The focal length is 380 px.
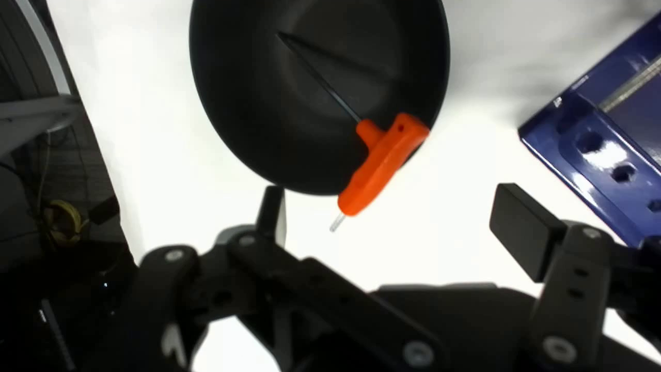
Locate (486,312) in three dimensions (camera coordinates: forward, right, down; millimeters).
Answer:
(87, 35, 29)

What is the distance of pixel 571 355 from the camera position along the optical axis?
0.067 m

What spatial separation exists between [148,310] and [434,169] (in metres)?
0.266

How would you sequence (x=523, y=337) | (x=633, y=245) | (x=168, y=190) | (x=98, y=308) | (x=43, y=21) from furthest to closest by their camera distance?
(x=98, y=308)
(x=43, y=21)
(x=168, y=190)
(x=633, y=245)
(x=523, y=337)

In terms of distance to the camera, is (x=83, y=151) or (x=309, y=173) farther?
(x=83, y=151)

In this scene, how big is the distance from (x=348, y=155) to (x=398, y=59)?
0.085 m

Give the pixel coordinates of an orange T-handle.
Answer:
(381, 163)

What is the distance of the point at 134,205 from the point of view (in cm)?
46.8

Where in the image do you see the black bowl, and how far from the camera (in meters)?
(242, 124), 0.319 meters

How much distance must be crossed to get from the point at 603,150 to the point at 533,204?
0.423 feet

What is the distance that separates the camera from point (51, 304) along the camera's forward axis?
1.038 metres

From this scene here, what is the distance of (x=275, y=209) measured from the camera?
134 millimetres

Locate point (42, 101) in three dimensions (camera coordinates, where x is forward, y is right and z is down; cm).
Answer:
(75.4, -57.6, -17.1)

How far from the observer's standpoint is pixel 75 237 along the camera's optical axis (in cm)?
129.0

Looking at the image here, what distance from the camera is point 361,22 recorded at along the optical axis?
0.300 meters

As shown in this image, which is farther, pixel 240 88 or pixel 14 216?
pixel 14 216

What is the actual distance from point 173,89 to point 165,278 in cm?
35.6

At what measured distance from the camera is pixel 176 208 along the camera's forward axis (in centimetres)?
44.7

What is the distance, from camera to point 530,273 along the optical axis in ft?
0.441
